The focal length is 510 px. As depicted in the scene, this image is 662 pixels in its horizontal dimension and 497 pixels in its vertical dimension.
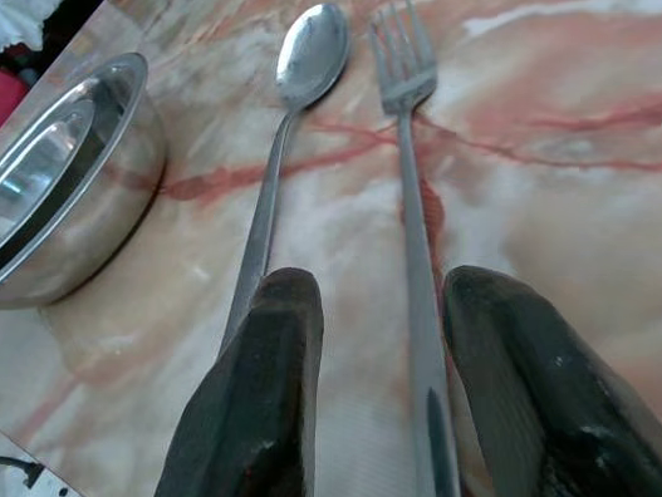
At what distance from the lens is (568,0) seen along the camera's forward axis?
0.554 feet

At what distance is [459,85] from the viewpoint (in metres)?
0.176

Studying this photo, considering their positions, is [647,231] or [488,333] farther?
[647,231]

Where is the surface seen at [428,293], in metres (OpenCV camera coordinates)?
(0.025, 0.012, 0.132)

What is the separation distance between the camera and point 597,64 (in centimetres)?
14.5

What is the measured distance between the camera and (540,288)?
116 millimetres

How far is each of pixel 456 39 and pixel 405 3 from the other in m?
0.054

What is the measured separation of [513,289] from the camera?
9.5 centimetres

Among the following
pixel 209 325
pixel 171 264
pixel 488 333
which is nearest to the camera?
pixel 488 333

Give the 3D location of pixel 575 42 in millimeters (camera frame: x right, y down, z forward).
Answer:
(76, -64, 156)

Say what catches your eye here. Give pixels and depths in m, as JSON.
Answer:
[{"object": "fork", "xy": [415, 269], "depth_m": 0.138}]

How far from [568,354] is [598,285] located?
0.045 meters

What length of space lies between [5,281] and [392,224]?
0.563 ft

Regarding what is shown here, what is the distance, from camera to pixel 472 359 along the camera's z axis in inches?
3.87

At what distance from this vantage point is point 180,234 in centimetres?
22.8

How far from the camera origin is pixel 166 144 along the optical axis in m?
0.285

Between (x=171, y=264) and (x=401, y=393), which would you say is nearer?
(x=401, y=393)

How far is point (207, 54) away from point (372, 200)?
0.241 meters
